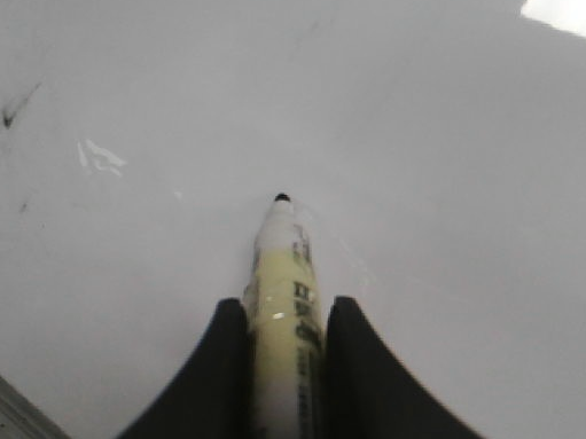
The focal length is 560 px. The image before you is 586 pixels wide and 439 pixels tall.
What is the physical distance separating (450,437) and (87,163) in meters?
0.167

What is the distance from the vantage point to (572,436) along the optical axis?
15.2cm

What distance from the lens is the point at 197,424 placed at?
7.4 cm

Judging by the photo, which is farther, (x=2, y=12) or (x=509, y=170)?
(x=2, y=12)

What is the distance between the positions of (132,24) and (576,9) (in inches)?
5.68

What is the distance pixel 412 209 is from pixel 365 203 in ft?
0.046

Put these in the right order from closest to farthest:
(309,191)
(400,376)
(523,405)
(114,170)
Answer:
(400,376) < (523,405) < (309,191) < (114,170)

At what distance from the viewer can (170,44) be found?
19.5 centimetres

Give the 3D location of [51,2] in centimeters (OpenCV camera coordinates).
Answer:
(-9.2, -8.3, 21.1)

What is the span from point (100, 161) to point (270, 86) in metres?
0.068

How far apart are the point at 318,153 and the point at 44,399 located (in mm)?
128

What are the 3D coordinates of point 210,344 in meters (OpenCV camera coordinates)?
(-0.014, 0.021, 0.096)

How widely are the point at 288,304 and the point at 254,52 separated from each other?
0.325ft

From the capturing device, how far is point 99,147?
0.201 metres

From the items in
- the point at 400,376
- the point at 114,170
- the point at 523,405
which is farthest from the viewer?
the point at 114,170

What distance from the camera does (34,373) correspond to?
7.94 inches

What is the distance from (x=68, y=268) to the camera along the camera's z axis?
0.201m

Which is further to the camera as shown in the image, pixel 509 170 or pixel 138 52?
pixel 138 52

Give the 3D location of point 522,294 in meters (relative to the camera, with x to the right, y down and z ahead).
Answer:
(0.063, 0.020, 0.157)

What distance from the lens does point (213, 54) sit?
0.190 m

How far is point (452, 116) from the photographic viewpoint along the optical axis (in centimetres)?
16.5

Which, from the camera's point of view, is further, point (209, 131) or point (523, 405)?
point (209, 131)

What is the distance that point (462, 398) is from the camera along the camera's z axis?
160 millimetres
